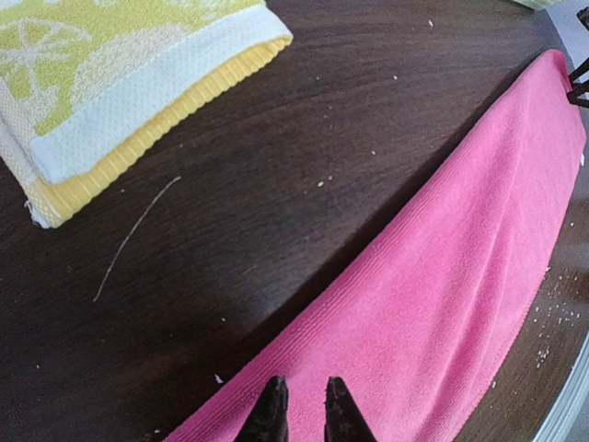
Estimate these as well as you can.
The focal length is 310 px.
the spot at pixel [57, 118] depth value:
7.8 cm
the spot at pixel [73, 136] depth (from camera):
8.0 cm
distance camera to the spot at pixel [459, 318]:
15.2 cm
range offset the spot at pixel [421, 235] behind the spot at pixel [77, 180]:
6.1 cm
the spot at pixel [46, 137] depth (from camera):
7.5 cm
